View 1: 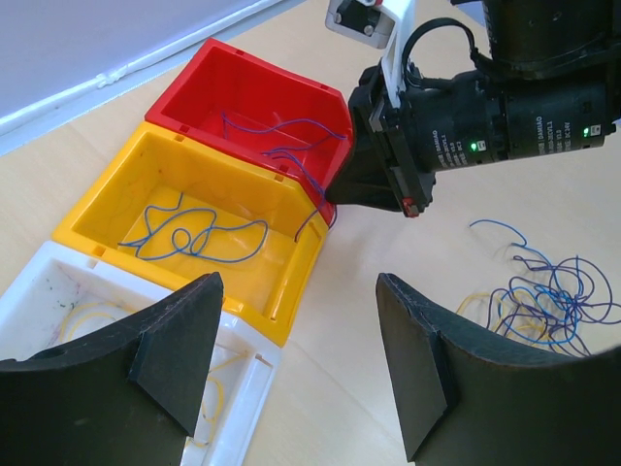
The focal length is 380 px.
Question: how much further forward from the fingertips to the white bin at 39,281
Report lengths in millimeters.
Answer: 62 millimeters

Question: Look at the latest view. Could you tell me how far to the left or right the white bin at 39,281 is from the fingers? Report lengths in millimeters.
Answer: Left by 187 millimeters

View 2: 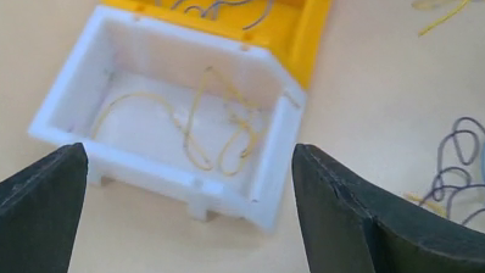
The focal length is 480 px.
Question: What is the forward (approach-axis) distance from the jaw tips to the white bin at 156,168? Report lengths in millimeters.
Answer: 77 millimeters

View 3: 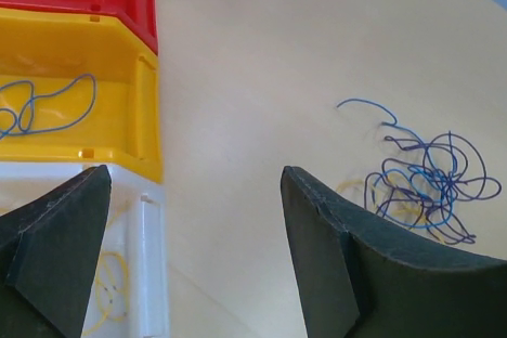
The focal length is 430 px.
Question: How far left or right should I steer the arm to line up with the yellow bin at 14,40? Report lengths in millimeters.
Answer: Left by 144 millimeters

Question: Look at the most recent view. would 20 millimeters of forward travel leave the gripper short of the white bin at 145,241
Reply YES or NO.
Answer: YES

